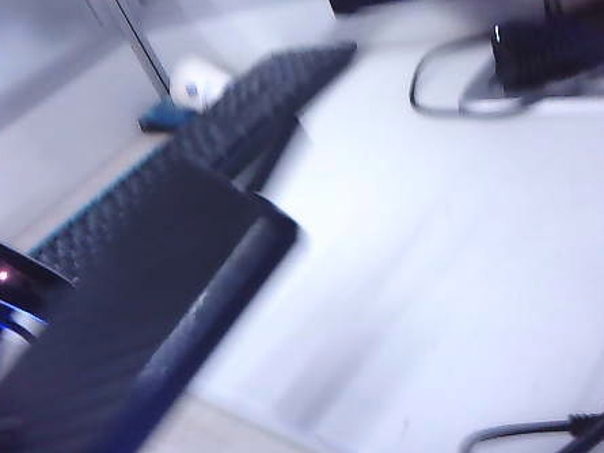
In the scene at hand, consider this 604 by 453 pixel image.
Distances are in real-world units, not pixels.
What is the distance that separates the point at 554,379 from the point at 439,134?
10.31 inches

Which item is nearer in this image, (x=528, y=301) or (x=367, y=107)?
(x=528, y=301)

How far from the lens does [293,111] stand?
655mm

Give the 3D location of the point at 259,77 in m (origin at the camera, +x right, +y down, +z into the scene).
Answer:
(-0.050, -0.175, 0.733)

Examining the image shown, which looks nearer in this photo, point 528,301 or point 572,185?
point 528,301

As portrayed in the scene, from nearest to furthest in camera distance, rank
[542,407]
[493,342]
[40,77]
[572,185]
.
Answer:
[542,407]
[493,342]
[572,185]
[40,77]

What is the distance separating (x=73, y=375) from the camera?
0.601ft

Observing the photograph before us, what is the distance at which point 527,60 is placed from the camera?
49.9 centimetres

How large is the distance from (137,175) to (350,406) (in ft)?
1.318

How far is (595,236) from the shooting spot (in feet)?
1.161

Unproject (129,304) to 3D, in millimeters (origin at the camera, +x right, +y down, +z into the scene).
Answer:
(-52, 24, 186)

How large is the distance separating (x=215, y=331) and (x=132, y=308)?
3.7 centimetres

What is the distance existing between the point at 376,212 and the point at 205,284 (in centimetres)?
30.5

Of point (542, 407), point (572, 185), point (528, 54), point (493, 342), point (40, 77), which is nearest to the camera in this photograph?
point (542, 407)

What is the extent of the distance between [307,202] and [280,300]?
0.114 m

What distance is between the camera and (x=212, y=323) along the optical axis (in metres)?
0.159

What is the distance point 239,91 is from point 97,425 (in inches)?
23.65

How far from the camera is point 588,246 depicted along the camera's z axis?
350 millimetres

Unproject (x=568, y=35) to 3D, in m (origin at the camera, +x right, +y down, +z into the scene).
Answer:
(0.207, -0.148, 0.496)

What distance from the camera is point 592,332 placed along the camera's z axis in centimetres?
30.4

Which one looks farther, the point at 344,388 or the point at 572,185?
the point at 572,185

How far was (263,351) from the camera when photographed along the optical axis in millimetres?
384

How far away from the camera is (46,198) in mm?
874
